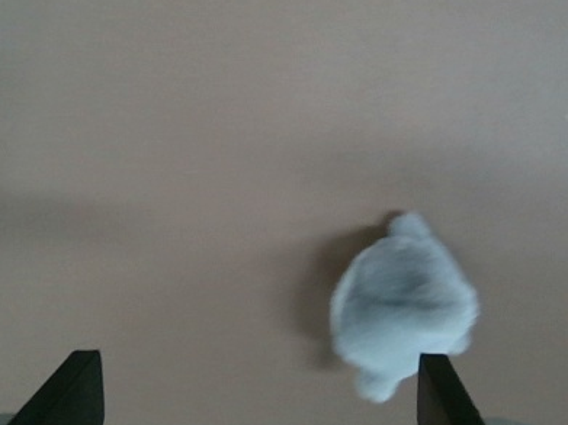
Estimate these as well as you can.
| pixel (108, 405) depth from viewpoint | 372 millimeters |
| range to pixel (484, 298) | 410 millimeters |
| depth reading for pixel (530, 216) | 401 millimeters |
